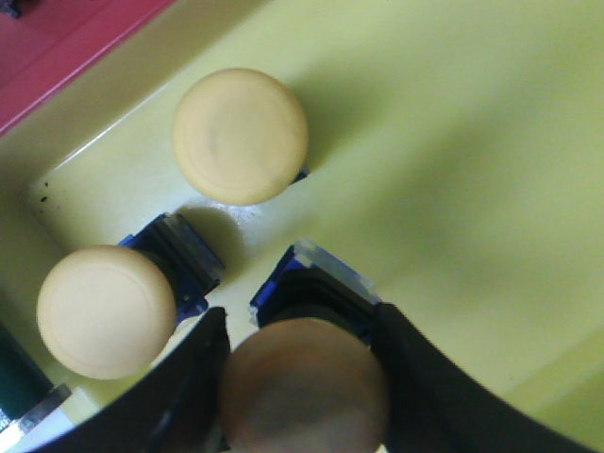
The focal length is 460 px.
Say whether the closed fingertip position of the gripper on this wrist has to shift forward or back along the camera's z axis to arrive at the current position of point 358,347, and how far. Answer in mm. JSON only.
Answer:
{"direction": "back", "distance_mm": 21}

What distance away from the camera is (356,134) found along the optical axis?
205 mm

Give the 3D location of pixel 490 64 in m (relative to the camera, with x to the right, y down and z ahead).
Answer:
(0.082, -0.065, 0.202)

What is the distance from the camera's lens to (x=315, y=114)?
204 millimetres

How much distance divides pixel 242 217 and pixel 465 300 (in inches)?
4.21

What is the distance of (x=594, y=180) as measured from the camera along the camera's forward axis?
204 millimetres

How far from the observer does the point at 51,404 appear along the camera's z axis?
15.2 centimetres

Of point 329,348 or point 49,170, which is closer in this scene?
point 329,348

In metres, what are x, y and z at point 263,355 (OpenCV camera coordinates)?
(-0.007, 0.028, 0.093)

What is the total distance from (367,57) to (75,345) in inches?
6.18

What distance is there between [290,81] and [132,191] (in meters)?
0.09

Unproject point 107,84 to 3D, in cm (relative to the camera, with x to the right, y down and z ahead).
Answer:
(-7.6, -5.2, 18.5)

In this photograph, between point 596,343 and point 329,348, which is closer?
point 329,348

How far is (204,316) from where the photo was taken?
4.17 inches

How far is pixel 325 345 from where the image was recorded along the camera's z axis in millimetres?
93

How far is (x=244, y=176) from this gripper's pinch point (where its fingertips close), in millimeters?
49

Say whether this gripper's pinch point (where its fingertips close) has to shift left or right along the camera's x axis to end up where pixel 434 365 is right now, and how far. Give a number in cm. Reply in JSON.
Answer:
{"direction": "right", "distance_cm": 2.1}

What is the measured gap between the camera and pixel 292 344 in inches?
3.67

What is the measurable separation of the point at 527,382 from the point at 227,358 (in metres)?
0.17

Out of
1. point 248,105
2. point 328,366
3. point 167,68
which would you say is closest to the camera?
point 328,366

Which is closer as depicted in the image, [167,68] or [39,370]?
[39,370]

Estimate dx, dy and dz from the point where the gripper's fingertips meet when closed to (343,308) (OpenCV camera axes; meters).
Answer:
(0.010, -0.006, 0.015)

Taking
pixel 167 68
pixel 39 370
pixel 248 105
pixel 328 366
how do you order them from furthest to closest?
pixel 167 68 > pixel 39 370 > pixel 248 105 > pixel 328 366

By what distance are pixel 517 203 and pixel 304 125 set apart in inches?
4.76

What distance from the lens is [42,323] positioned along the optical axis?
13.4cm

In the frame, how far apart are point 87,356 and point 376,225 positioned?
0.12m

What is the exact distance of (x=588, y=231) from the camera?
0.675 ft
